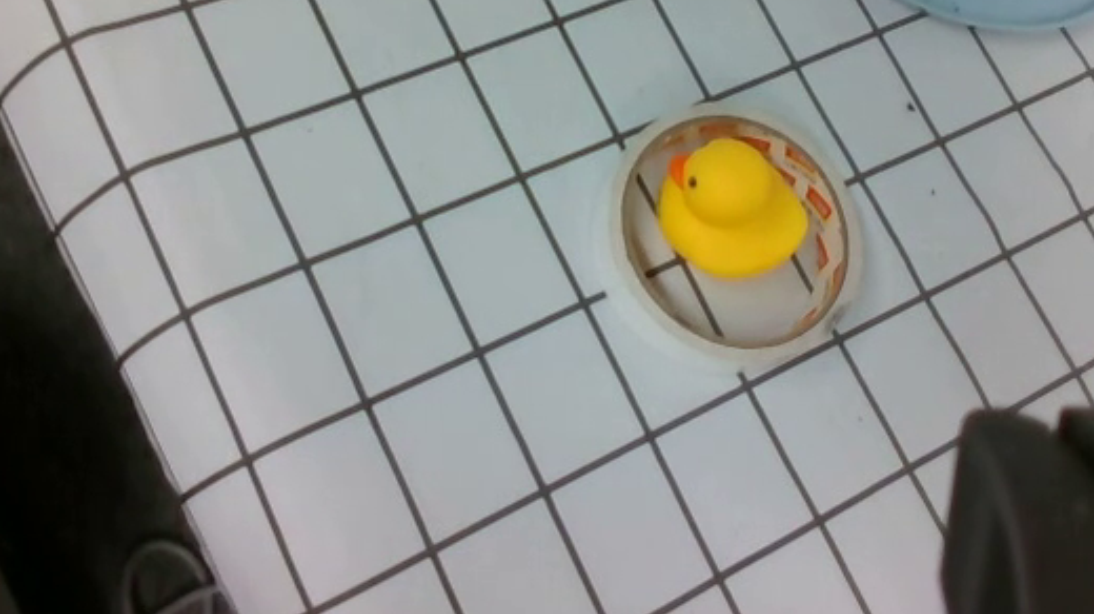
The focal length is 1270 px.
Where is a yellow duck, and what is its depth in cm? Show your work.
Location: (728, 213)
Endpoints: (686, 157), (769, 268)
Size in pixels = sqrt((769 - 686)^2 + (268 - 157)^2) = 139 px
Actual size: about 4.8 cm
Depth = focal length * actual size / size in pixels = 1270 * 4.8 / 139 = 43.9 cm
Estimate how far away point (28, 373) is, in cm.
109.0
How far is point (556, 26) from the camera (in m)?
0.458
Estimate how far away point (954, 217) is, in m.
0.472
